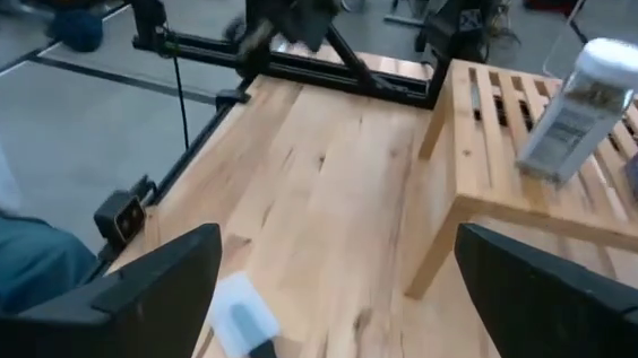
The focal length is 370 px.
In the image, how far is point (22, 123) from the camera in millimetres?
1767

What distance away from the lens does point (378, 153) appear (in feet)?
1.951

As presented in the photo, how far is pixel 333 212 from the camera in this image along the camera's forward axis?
19.56 inches

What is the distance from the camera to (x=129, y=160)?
164.5 cm

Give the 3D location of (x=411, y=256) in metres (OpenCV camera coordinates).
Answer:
(0.113, 0.096, 0.455)

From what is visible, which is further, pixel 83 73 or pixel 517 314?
pixel 83 73

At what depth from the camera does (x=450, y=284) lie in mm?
432

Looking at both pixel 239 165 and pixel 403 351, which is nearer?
pixel 403 351

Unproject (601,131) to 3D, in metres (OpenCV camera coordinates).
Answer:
(0.206, -0.035, 0.274)

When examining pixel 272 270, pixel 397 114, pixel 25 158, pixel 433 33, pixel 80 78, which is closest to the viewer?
pixel 272 270

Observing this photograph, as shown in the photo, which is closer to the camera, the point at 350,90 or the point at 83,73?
the point at 350,90

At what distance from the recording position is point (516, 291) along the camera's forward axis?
0.082m

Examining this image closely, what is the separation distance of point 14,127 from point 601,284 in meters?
2.302

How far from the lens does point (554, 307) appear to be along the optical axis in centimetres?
7.2

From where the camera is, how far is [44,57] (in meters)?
2.244

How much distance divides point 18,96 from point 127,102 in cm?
58.4

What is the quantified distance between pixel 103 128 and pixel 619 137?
1981 millimetres

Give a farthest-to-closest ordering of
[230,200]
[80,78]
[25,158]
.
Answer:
1. [80,78]
2. [25,158]
3. [230,200]

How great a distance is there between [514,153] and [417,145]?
274mm

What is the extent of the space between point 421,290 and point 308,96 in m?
0.427

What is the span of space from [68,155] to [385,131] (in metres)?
1.609

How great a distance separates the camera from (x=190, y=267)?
0.083 meters

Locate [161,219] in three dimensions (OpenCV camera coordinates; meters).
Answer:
(-0.201, 0.052, 0.461)
